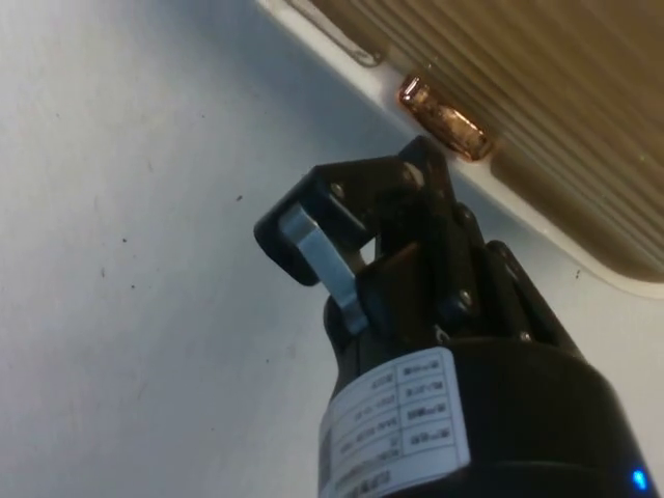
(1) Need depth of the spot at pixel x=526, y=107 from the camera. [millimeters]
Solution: 226 millimeters.
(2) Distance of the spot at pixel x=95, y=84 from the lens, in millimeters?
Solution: That's 355 millimeters.
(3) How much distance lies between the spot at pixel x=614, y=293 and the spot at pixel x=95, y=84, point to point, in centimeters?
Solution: ~36.0 centimeters
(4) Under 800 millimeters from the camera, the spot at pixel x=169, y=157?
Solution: Yes
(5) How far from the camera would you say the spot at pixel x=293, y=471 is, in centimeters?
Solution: It's about 44.6 centimeters away.
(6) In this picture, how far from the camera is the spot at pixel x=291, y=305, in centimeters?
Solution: It's roughly 41.0 centimeters from the lens.
